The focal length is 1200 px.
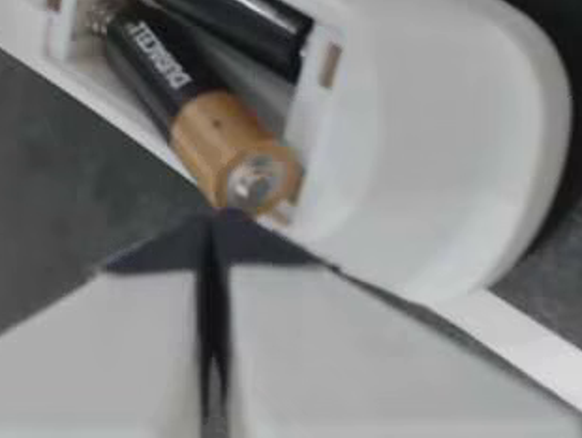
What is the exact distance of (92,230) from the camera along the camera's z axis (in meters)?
0.256

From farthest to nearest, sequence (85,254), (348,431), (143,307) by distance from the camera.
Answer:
(85,254) → (143,307) → (348,431)

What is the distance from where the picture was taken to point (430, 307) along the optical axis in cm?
20.1

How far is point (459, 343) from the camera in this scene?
0.657 ft

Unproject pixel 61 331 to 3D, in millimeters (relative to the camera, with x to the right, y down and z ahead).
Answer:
(-17, 8, 86)

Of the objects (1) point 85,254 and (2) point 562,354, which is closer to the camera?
(2) point 562,354

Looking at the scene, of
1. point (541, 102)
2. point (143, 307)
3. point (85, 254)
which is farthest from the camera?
point (85, 254)

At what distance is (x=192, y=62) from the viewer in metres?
0.194

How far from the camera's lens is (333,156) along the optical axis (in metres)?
0.173

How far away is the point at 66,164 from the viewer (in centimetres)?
25.7

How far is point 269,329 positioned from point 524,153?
3.64 inches

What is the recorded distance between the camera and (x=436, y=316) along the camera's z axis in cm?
20.2

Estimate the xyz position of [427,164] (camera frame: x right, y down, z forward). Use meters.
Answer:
(0.019, -0.008, 0.171)

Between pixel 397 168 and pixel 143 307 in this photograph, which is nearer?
pixel 143 307

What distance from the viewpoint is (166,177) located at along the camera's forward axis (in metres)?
0.237

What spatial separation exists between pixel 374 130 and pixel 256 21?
0.096 feet

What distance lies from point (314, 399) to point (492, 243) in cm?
10.9

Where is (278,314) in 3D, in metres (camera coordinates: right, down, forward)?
(-0.001, 0.007, 0.089)

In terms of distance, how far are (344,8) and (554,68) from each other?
0.099 feet

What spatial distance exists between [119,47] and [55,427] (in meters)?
0.144

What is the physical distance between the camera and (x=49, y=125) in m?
0.258

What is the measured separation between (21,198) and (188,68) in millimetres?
92
